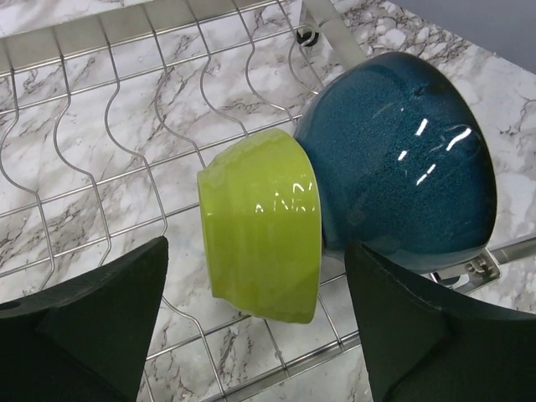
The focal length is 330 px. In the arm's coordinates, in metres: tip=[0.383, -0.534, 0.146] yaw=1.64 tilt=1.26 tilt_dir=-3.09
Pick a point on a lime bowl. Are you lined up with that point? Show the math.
Lime bowl: at (260, 226)
Spot straight below the gripper: (255, 246)
Gap right in the picture ~ 0.001 m
Gap up in the picture ~ 0.005 m
Picture right, in the arm's axes = (cos(yaw), sin(yaw)) = (cos(1.64), sin(1.64)) = (-0.069, 0.998)
Picture up, in the arm's axes = (-sin(yaw), cos(yaw)) = (-0.998, -0.069)
Move = gap right * picture right + gap up * picture up = 0.001 * (-0.069, 0.998) + 0.005 * (-0.998, -0.069) = (-0.005, 0.001) m
Goal = tip + move = (0.383, -0.534) + (-0.005, 0.001) = (0.378, -0.533) m
Distance to move = sqrt((-0.005)**2 + 0.001**2) = 0.005 m
Lined up (within 0.02 m)? 0.005 < 0.02, so yes
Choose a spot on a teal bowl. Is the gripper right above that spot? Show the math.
Teal bowl: at (402, 159)
Spot straight below the gripper: (255, 246)
Gap right in the picture ~ 0.059 m
Gap up in the picture ~ 0.027 m
Picture right, in the arm's axes = (cos(yaw), sin(yaw)) = (cos(1.64), sin(1.64)) = (-0.069, 0.998)
Picture up, in the arm's axes = (-sin(yaw), cos(yaw)) = (-0.998, -0.069)
Move = gap right * picture right + gap up * picture up = 0.059 * (-0.069, 0.998) + 0.027 * (-0.998, -0.069) = (-0.031, 0.057) m
Goal = tip + move = (0.383, -0.534) + (-0.031, 0.057) = (0.352, -0.477) m
Distance to move = sqrt((-0.031)**2 + 0.057**2) = 0.065 m
Lined up (within 0.02 m)? 0.065 >= 0.02, so no
